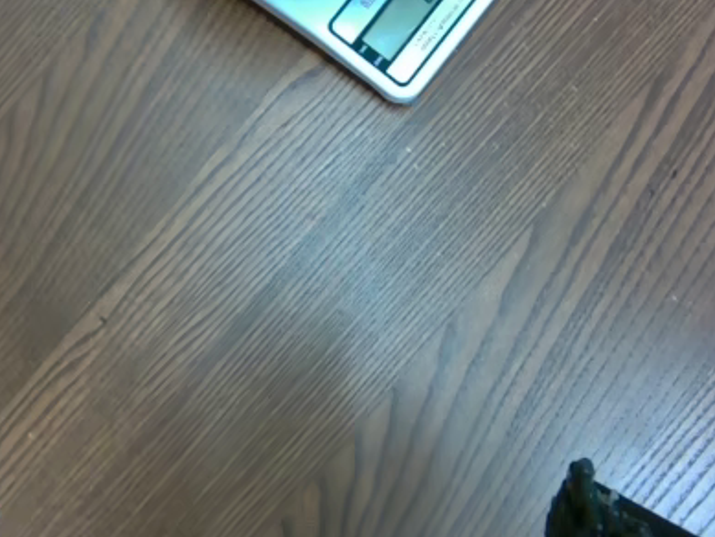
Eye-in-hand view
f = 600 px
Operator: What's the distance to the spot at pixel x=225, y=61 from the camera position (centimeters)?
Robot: 35.1
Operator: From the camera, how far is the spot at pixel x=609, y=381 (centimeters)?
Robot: 34.1
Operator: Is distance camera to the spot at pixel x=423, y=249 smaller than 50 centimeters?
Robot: Yes
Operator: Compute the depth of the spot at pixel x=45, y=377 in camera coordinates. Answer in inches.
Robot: 12.8
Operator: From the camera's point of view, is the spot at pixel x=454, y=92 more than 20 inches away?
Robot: No
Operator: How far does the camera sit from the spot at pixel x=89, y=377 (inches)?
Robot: 12.8
